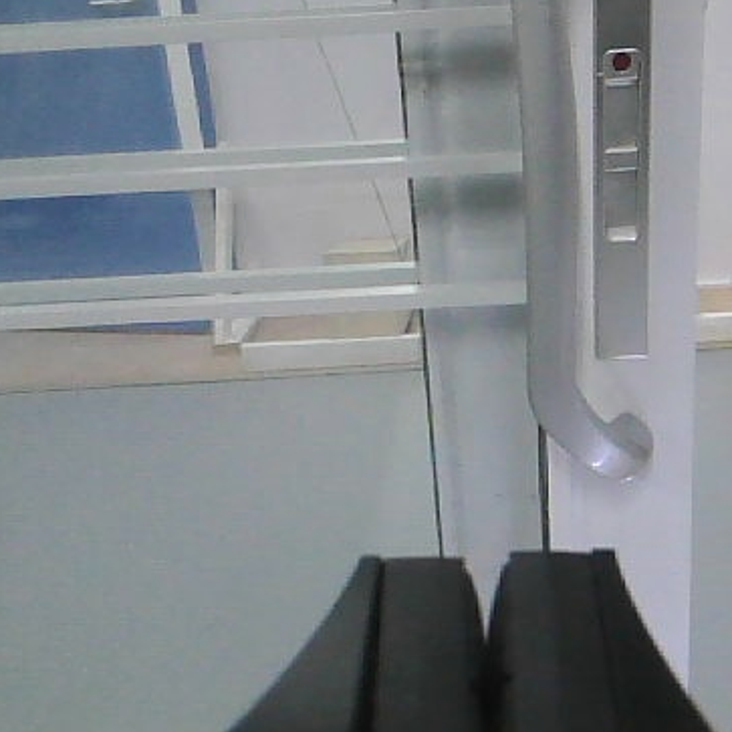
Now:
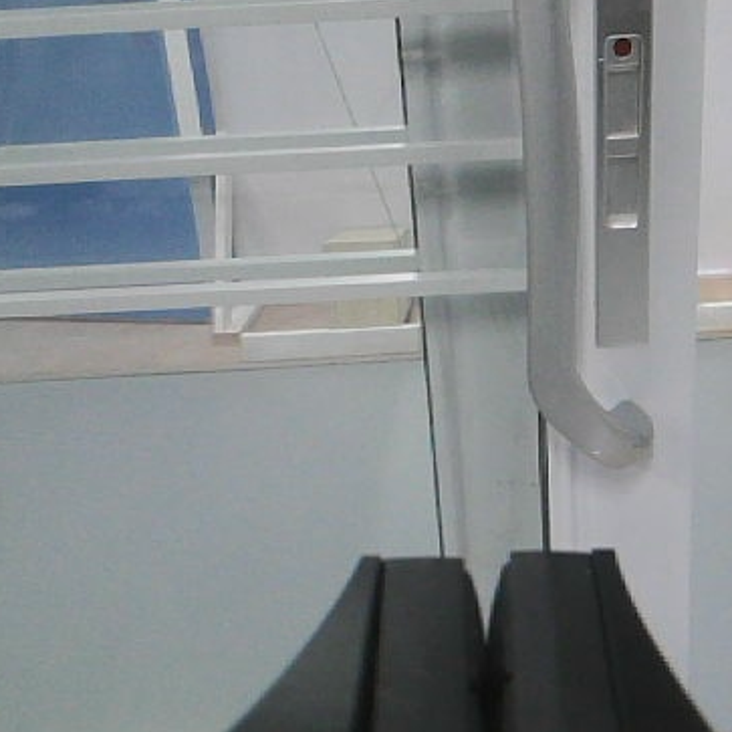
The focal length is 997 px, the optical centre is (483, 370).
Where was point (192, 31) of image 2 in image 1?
[194, 45]
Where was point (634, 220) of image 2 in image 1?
[633, 233]
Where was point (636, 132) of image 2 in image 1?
[634, 145]
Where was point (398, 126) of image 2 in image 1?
[398, 139]
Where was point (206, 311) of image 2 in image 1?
[207, 323]
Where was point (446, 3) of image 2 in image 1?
[446, 17]
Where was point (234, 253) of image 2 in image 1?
[235, 265]
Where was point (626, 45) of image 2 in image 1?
[625, 59]
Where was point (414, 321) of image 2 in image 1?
[414, 332]
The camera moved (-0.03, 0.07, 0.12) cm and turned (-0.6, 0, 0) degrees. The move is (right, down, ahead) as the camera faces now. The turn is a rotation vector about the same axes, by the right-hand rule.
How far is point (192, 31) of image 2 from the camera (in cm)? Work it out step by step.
Same point in image 1: (194, 45)
Lens distortion: small
Without the rotation = (194, 45) rotated by (0.6, 0, 0) degrees = (193, 33)
Shift in y = 33 - 31 = 2 px, too small to triangulate
Depth ≈ 48.2 cm
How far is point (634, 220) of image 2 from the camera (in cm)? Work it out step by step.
Same point in image 1: (633, 233)
Lens distortion: small
Without the rotation = (633, 233) rotated by (0.6, 0, 0) degrees = (633, 222)
Shift in y = 222 - 220 = 2 px, too small to triangulate
Depth ≈ 48.8 cm
